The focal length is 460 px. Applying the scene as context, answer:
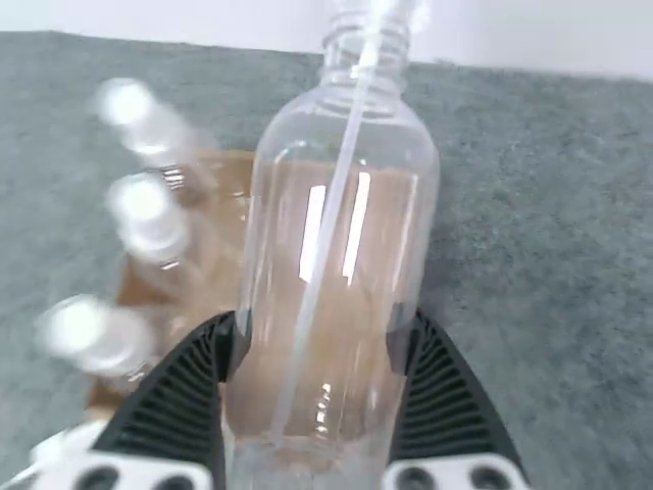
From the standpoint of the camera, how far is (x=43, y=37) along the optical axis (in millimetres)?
411

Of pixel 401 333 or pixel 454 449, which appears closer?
pixel 454 449

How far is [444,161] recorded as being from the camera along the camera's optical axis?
0.32 metres

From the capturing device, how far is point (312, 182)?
0.345 feet

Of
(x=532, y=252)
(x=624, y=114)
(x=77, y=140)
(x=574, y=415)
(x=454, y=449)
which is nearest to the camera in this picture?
(x=454, y=449)

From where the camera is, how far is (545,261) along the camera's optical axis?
0.968 feet

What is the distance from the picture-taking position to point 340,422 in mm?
113

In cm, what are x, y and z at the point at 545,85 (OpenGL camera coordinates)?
(15.5, 11.9, -34.4)

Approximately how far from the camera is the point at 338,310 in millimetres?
110

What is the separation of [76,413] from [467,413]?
0.28 metres

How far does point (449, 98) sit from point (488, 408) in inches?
11.62

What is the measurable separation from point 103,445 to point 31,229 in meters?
0.33

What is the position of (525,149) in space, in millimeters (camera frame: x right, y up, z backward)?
(134, 68, -325)

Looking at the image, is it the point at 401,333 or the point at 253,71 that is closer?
the point at 401,333

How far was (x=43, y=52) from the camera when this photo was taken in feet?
1.33

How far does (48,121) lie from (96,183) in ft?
0.26

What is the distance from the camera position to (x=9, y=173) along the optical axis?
1.184ft
